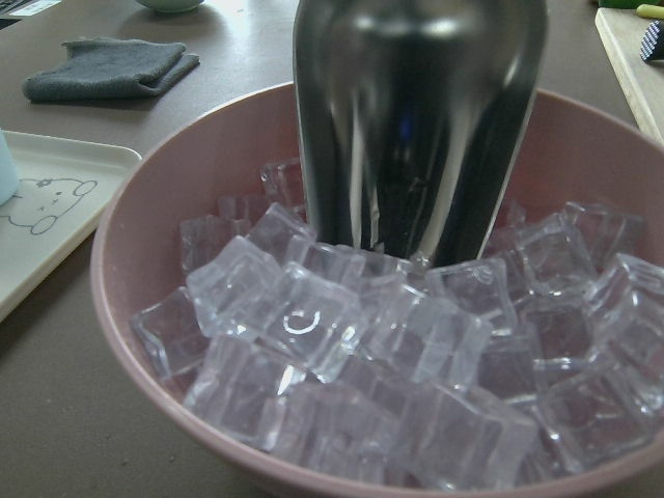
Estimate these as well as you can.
Prompt: What depth does the camera see the spot at pixel column 326, row 380 at, in millimeters?
Response: 153

Prompt: Let me check the distance from the spot at pixel column 275, row 388 to the spot at pixel column 150, row 276. [millimeters]
Response: 64

Prompt: If you stretched a string from the spot at pixel column 644, row 284 straight to the spot at pixel column 326, row 380, how long would it be, in millimeters?
Response: 110

Prompt: Which is further off, the spot at pixel column 150, row 276 or the spot at pixel column 98, row 445?
Response: spot at pixel column 98, row 445

